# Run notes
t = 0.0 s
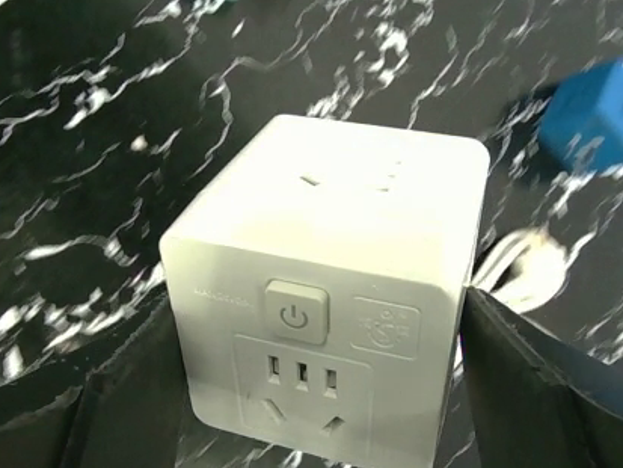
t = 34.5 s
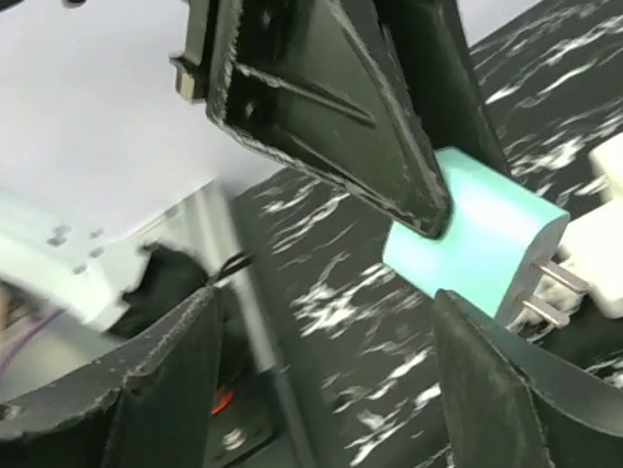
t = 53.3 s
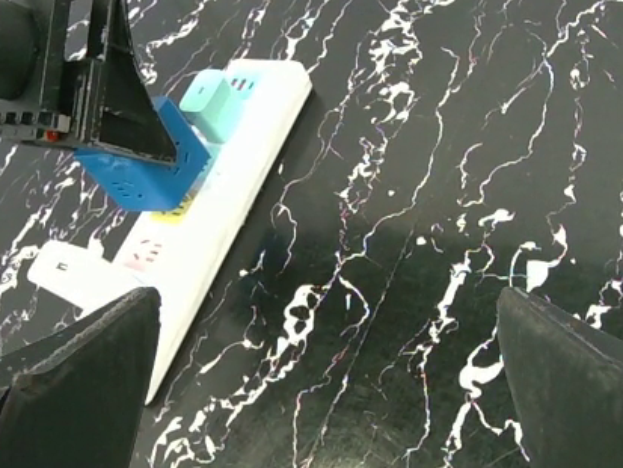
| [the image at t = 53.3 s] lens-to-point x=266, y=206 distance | 47.5 cm |
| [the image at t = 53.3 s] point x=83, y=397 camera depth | 10.6 cm |
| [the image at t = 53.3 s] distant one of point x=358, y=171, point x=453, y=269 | point x=358, y=171 |
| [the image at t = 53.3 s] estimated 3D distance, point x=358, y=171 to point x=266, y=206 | 7.9 cm |
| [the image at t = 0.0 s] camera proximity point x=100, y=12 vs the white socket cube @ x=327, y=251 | the white socket cube @ x=327, y=251 |
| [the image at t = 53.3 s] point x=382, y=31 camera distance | 53.0 cm |
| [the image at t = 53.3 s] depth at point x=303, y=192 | 46.8 cm |
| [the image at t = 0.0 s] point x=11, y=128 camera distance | 29.2 cm |
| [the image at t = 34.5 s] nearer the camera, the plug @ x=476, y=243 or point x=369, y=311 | the plug @ x=476, y=243 |
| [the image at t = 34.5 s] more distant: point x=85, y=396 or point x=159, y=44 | point x=159, y=44 |
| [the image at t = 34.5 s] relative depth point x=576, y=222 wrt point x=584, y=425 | 38.2 cm |
